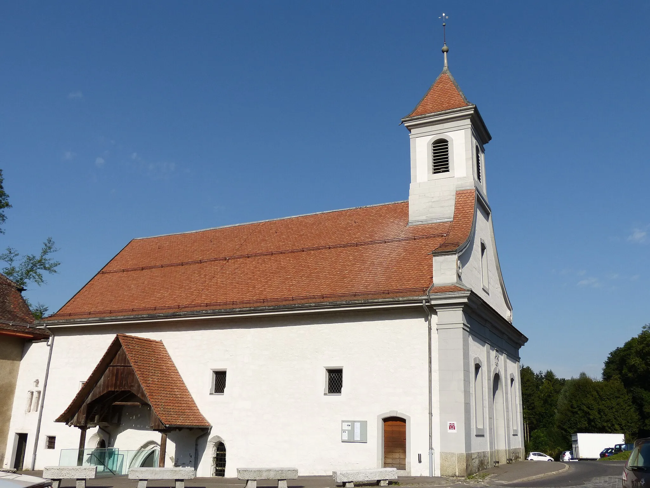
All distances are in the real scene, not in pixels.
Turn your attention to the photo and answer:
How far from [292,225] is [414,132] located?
690 centimetres

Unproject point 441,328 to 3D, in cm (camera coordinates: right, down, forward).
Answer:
(375, 270, 1878)

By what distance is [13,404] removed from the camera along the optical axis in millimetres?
26453

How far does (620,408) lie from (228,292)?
56.4 m

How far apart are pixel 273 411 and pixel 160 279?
925 cm

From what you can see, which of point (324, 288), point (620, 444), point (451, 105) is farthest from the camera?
point (620, 444)

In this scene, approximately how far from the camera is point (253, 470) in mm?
13977

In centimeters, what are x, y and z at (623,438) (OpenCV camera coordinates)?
(2787, 1818, 5475)

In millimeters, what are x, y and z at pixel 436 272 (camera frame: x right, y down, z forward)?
(3726, 957, 19531)

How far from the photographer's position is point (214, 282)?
2483 cm

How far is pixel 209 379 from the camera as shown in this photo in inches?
882

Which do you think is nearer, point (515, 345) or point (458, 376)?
point (458, 376)

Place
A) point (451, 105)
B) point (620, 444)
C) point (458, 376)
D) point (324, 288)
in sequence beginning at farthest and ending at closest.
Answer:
point (620, 444), point (451, 105), point (324, 288), point (458, 376)

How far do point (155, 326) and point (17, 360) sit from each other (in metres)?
7.83

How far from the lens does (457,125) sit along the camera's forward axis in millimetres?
24812

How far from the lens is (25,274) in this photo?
43.8 metres

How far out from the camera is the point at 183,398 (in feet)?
72.5

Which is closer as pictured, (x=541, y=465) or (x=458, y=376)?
(x=458, y=376)

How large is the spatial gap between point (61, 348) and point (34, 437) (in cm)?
381

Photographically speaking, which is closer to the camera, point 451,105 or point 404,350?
point 404,350

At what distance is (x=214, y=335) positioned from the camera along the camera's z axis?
22.9m

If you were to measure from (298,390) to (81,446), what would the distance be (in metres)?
8.52

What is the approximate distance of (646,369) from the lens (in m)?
64.6
